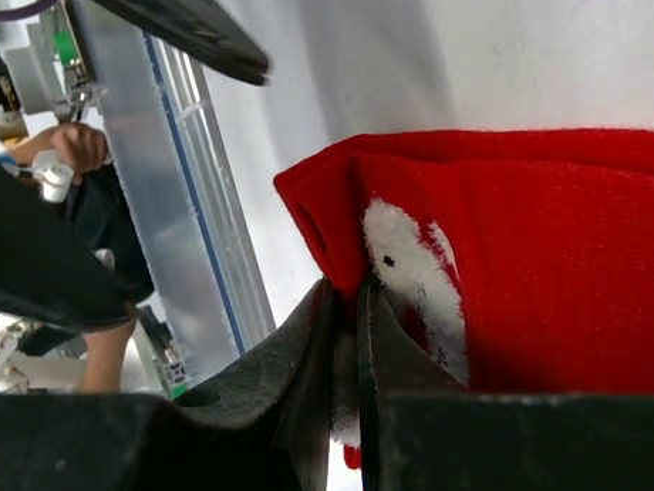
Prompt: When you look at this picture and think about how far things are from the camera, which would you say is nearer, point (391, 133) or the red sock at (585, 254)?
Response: red sock at (585, 254)

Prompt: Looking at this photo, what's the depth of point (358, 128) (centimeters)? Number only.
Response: 15.1

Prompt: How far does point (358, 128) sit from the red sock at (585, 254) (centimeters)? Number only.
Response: 8.0

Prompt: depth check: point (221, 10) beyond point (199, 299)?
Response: no

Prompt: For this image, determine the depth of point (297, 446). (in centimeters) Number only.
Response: 7.2

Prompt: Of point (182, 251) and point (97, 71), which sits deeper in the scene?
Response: point (97, 71)

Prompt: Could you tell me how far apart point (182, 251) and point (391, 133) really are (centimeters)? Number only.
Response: 37.9

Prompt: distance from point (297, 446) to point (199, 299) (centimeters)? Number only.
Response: 43.2

